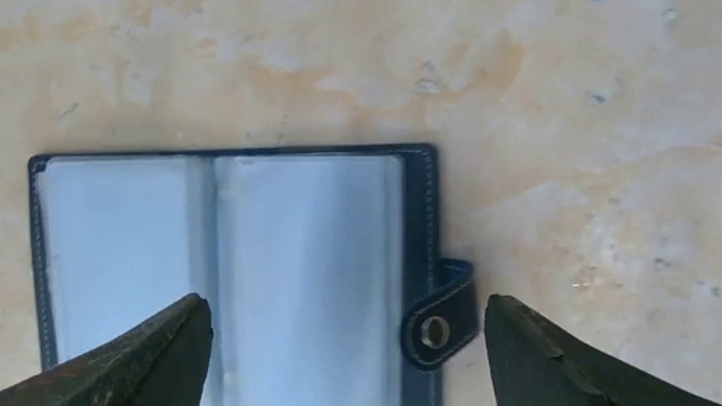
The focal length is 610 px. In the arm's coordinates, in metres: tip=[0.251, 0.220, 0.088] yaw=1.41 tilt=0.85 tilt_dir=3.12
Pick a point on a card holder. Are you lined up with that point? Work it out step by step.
Card holder: at (433, 310)
Spot straight below the gripper: (383, 276)
Error right in the picture: about 0.018 m
Error up in the picture: about -0.008 m
Picture right, in the arm's axes = (cos(yaw), sin(yaw)) = (cos(1.41), sin(1.41)) = (0.160, 0.987)
Picture up, in the arm's axes = (-sin(yaw), cos(yaw)) = (-0.987, 0.160)
Move = error right * picture right + error up * picture up = 0.018 * (0.160, 0.987) + (-0.008) * (-0.987, 0.160) = (0.011, 0.016) m
New position = tip + move = (0.251, 0.220) + (0.011, 0.016) = (0.262, 0.236) m
Length of the move = sqrt(0.011^2 + 0.016^2) = 0.019 m
Lined up (within 0.02 m)? 0.019 < 0.02, so yes
